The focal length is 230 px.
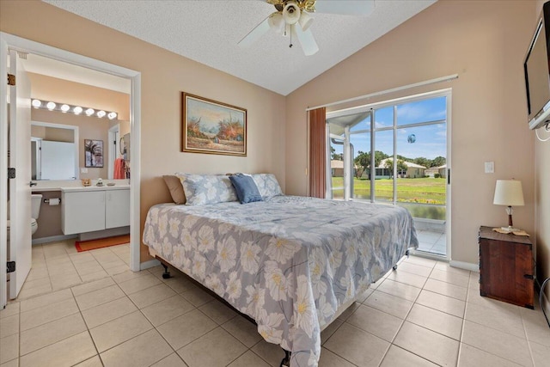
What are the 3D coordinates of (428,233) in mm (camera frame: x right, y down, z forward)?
(2887, 938, 4324)

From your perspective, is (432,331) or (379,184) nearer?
(432,331)

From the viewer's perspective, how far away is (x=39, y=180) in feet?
11.6

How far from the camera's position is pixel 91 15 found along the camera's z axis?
2283 millimetres

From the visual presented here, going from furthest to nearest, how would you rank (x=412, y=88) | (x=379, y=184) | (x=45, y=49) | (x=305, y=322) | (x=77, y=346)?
(x=379, y=184)
(x=412, y=88)
(x=45, y=49)
(x=77, y=346)
(x=305, y=322)

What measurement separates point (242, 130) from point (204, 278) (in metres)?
2.58

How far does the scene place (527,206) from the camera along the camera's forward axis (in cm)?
238

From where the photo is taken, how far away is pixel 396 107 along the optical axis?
3.65 metres

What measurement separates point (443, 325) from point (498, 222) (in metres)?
1.60

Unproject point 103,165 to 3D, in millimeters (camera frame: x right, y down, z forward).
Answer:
(-3084, -325, 4133)

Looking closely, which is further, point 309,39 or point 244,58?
point 244,58

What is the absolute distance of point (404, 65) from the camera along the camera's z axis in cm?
314

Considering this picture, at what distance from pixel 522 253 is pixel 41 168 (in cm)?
604

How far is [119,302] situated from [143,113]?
201 centimetres

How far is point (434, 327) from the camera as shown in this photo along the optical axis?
1.70 metres

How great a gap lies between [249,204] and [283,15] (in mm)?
1927

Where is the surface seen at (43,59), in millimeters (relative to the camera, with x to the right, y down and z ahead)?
(-2853, -1524, 2830)

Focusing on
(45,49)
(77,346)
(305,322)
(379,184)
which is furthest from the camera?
(379,184)

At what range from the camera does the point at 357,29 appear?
3.06 metres

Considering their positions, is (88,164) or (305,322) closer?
(305,322)

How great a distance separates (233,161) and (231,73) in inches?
53.4

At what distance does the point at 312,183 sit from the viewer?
4145 millimetres

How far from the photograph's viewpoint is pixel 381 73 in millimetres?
3332
